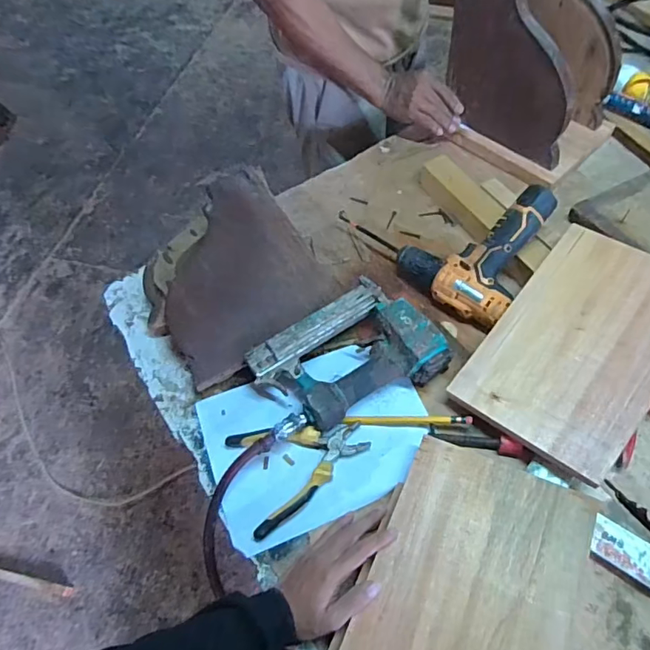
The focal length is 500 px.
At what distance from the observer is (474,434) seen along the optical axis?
1.982ft

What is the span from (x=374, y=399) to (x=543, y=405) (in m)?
0.209

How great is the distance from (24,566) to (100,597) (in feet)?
0.890

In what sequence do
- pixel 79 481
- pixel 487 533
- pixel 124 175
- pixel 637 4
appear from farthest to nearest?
pixel 124 175 → pixel 79 481 → pixel 637 4 → pixel 487 533

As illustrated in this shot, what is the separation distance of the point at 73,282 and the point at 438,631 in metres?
1.828

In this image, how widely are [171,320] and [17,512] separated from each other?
117.2 centimetres

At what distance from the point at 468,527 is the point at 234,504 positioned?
0.911 ft

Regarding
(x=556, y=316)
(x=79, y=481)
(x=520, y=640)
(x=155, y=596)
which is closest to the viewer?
(x=520, y=640)

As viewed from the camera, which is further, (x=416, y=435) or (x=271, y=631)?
(x=416, y=435)

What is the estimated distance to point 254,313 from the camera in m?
0.710

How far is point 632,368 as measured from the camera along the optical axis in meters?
0.554

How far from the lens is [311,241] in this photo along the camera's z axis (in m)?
0.819

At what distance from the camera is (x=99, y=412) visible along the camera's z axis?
1609 mm

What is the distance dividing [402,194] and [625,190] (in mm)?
345

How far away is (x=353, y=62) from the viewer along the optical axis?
0.869m

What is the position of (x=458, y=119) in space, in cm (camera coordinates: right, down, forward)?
(23.9, -35.5, 89.0)

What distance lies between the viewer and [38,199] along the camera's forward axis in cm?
215.8

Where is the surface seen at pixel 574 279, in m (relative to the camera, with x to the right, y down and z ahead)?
(0.328, -0.058, 0.633)

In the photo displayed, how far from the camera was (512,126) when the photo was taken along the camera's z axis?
0.821 m

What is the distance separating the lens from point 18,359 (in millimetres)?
1790

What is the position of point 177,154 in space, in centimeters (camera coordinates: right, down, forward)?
(-61.0, -71.3, 227.5)

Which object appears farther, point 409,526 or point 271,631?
point 409,526

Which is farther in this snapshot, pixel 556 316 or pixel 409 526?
pixel 556 316
